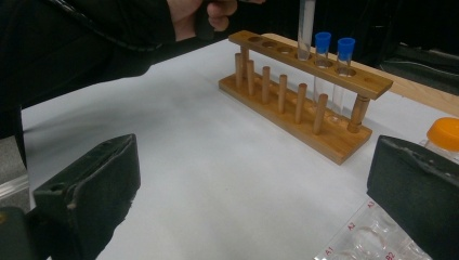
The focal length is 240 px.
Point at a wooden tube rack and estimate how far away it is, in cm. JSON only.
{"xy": [338, 138], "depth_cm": 28.8}
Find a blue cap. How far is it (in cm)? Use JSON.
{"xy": [323, 36], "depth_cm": 26.3}
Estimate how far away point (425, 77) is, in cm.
147.8
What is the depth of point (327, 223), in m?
0.225
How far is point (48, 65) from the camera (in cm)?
24.3
